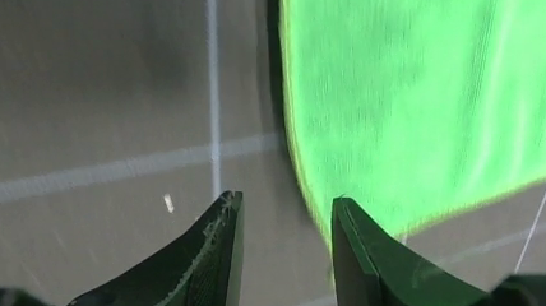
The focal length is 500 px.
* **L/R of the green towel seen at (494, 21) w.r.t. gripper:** Right.
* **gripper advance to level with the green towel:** 9.6 centimeters.
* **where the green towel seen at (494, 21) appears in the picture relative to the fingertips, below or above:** Above.
